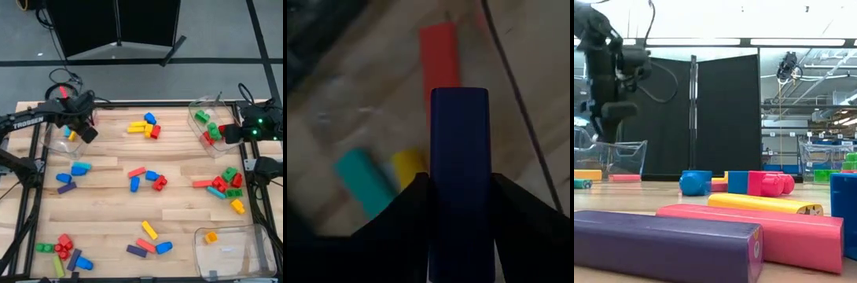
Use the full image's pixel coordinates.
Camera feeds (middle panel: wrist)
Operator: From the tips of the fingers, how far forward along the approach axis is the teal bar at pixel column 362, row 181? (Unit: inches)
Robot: Close to 3.2 inches.
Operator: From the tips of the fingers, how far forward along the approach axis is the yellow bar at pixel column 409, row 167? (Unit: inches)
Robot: Close to 2.7 inches.
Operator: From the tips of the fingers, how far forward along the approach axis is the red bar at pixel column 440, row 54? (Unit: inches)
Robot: Close to 3.6 inches.
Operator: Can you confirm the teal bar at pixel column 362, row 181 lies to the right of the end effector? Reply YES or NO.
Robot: NO
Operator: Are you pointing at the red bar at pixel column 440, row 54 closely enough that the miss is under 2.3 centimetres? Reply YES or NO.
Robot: NO
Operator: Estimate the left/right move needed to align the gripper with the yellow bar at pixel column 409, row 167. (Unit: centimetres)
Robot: Maybe 3.3 centimetres to the left.
